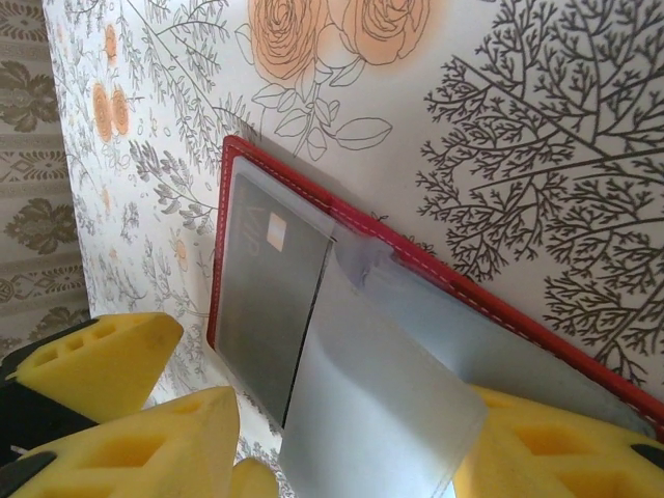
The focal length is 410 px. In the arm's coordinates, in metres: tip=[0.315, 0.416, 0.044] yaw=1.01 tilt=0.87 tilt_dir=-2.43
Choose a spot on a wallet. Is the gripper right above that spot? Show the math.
Wallet: at (358, 341)
Going straight down, the gripper lands at: (382, 380)
Offset right in the picture ≈ -0.009 m
Offset up in the picture ≈ 0.007 m
Picture right, in the arm's axes = (cos(yaw), sin(yaw)) = (cos(1.01), sin(1.01)) = (0.532, 0.847)
Picture up, in the arm's axes = (-sin(yaw), cos(yaw)) = (-0.847, 0.532)
Move = offset right × picture right + offset up × picture up = -0.009 × (0.532, 0.847) + 0.007 × (-0.847, 0.532) = (-0.011, -0.004) m
Target = tip + move = (0.315, 0.416) + (-0.011, -0.004) = (0.304, 0.412) m
Distance to move = √((-0.011)² + (-0.004)²) = 0.012 m
Lined up (within 0.02 m)? 0.012 < 0.02, so yes
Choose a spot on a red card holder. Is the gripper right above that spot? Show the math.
Red card holder: at (413, 256)
Going straight down, the gripper lands at: (382, 380)
Offset right in the picture ≈ 0.000 m
Offset up in the picture ≈ 0.030 m
Picture right, in the arm's axes = (cos(yaw), sin(yaw)) = (cos(1.01), sin(1.01)) = (0.532, 0.847)
Picture up, in the arm's axes = (-sin(yaw), cos(yaw)) = (-0.847, 0.532)
Move = offset right × picture right + offset up × picture up = 0.000 × (0.532, 0.847) + 0.030 × (-0.847, 0.532) = (-0.025, 0.016) m
Target = tip + move = (0.315, 0.416) + (-0.025, 0.016) = (0.290, 0.432) m
Distance to move = √((-0.025)² + 0.016²) = 0.030 m
Lined up (within 0.02 m)? 0.030 ≥ 0.02, so no
